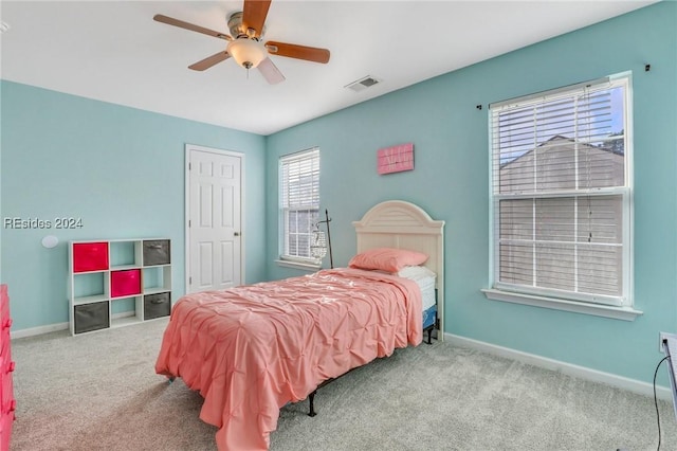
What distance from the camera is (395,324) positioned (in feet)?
8.03

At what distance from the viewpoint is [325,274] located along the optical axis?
3.15m

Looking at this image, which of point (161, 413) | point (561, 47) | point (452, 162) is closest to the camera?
point (161, 413)

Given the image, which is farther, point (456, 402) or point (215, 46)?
point (215, 46)

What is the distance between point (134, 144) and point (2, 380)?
330cm

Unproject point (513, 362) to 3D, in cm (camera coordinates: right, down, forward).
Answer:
(144, 113, 263)

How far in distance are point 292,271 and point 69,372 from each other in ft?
9.02

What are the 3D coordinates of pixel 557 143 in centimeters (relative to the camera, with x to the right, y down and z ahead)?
(171, -64, 250)

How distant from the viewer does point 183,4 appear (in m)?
2.07

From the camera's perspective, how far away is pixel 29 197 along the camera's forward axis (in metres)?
3.34

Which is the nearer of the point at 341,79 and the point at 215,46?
the point at 215,46

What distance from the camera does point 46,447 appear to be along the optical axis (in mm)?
1682

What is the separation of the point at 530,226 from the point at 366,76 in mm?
2021

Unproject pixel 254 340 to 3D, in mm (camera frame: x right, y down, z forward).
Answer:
(-432, 589, 1642)

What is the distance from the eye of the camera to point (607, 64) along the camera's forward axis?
2.26 metres

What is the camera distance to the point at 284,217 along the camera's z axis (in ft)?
16.7

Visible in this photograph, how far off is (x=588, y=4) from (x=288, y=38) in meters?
2.07

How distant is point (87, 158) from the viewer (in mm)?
3676

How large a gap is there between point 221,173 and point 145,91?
4.97 feet

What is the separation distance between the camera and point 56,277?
3.51 meters

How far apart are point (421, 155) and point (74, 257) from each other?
382 cm

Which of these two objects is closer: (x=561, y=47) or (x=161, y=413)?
(x=161, y=413)

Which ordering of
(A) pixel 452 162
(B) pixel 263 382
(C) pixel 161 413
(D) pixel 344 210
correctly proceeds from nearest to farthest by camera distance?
(B) pixel 263 382
(C) pixel 161 413
(A) pixel 452 162
(D) pixel 344 210
